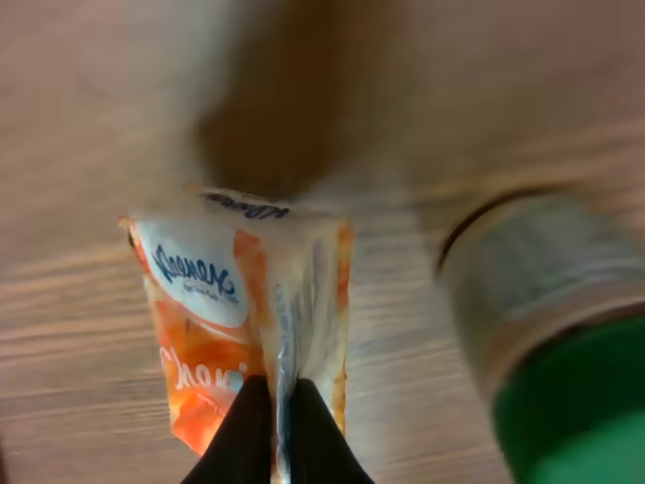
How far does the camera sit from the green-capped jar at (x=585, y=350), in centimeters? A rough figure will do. Around 10 cm.
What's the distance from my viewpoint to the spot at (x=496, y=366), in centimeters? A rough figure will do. Looks like 12 cm.
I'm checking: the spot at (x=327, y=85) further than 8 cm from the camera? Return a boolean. true
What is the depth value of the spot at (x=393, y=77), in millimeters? Estimated at 132 mm.
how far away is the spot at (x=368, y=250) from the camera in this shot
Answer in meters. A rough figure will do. That's 0.17 m.
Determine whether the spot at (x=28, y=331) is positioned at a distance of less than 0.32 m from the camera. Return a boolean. true
